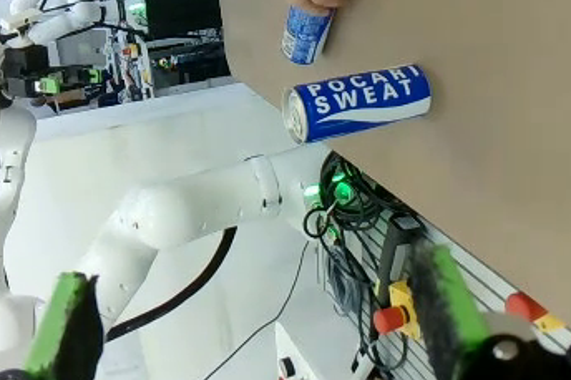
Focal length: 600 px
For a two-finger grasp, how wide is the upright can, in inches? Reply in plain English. My estimate is 1.9 inches.
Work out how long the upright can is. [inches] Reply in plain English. I make the upright can about 5.4 inches.
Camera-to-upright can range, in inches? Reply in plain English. 20.2 inches or so.
